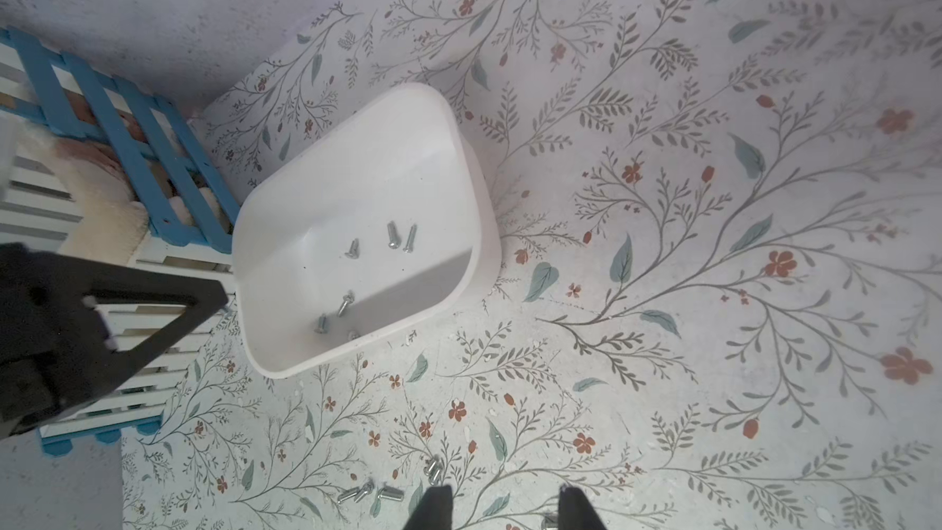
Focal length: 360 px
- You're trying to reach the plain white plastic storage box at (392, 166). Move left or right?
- Left.
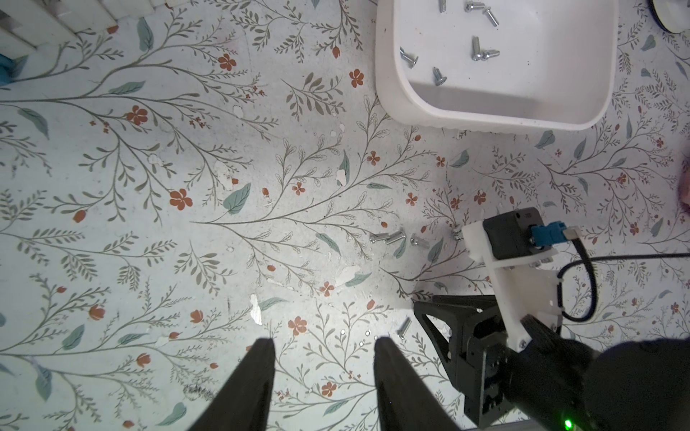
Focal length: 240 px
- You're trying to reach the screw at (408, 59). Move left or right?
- Right.
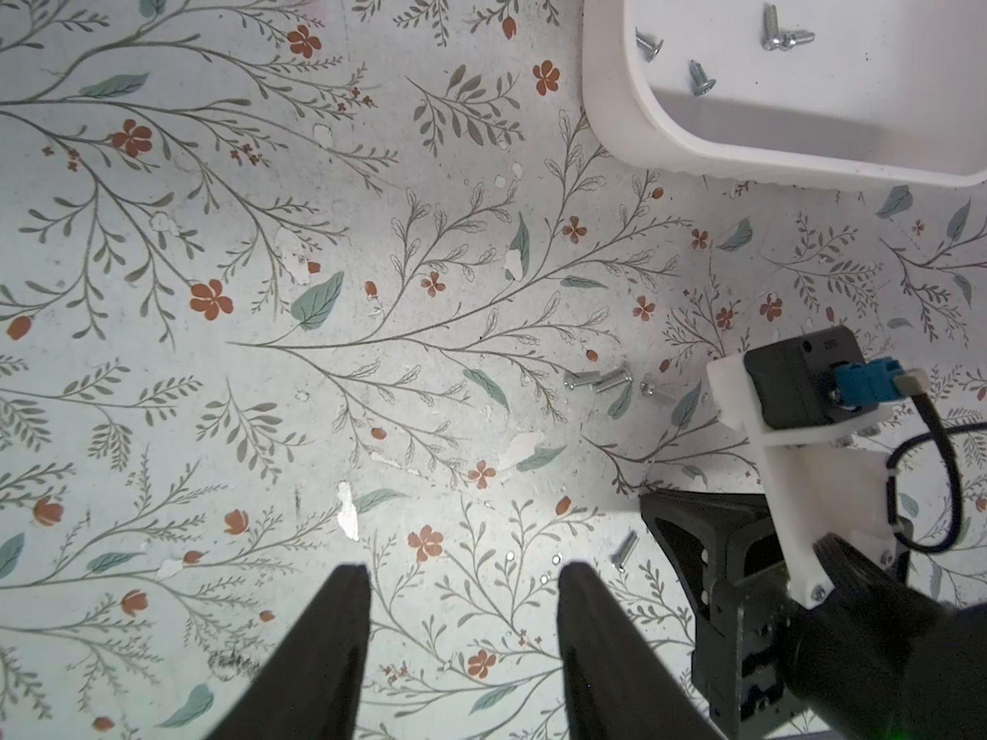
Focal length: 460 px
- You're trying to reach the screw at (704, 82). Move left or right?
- Right.
